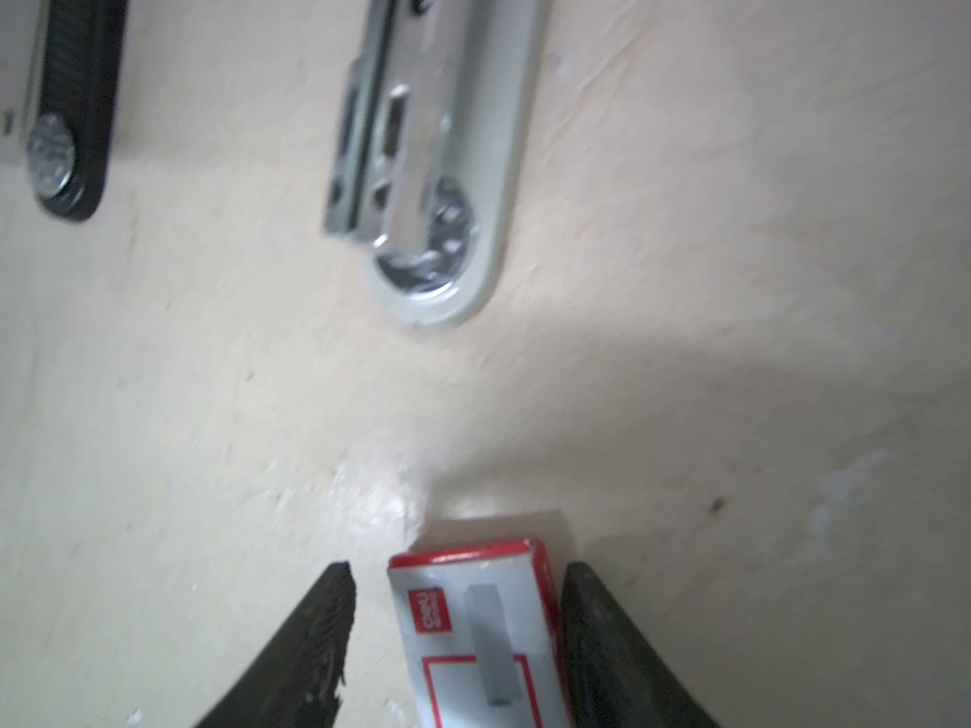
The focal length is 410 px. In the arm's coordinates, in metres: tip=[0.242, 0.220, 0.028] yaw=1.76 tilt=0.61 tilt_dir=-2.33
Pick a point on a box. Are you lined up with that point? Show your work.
Box: pixel (474, 597)
Where the gripper would land if lowered straight down: (456, 589)
Error right in the image ≈ 0.004 m
Error up in the image ≈ -0.001 m
Image right, in the arm's axes = (cos(yaw), sin(yaw)) = (cos(1.76), sin(1.76)) = (-0.188, 0.982)
Image up, in the arm's axes = (-sin(yaw), cos(yaw)) = (-0.982, -0.188)
Move = error right × image right + error up × image up = 0.004 × (-0.188, 0.982) + (-0.001) × (-0.982, -0.188) = (0.000, 0.004) m
New position = tip + move = (0.242, 0.220) + (0.000, 0.004) = (0.242, 0.224) m
Length of the move = √(0.000² + 0.004²) = 0.004 m
Lined up (within 0.02 m)? 0.004 < 0.02, so yes
